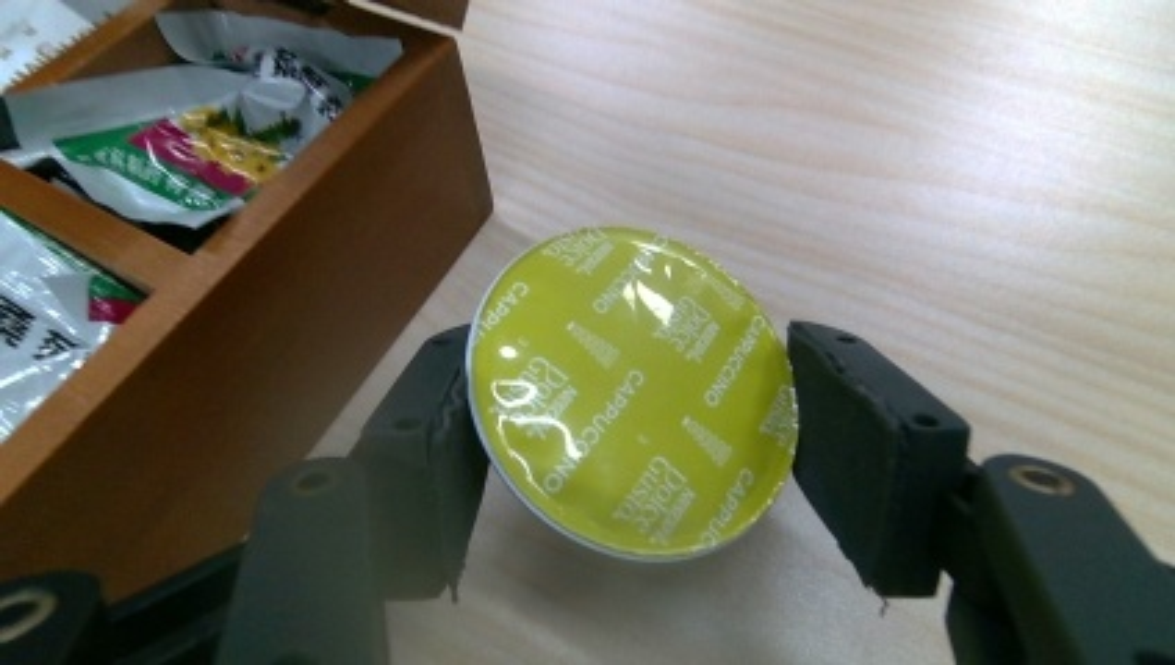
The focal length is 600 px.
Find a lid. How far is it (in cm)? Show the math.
Pixel: (633, 394)
Opposite edges: (507, 268), (755, 517)
Size in the image = sqrt((755 - 507)**2 + (517 - 268)**2) = 351 px
Actual size ~ 4.8 cm
Depth = focal length * actual size / size in the image = 600 * 4.8 / 351 = 8.2 cm
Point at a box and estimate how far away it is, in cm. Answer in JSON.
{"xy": [209, 394], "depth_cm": 9.8}
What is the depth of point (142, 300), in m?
0.10
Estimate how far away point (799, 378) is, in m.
0.09
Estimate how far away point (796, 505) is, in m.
0.12
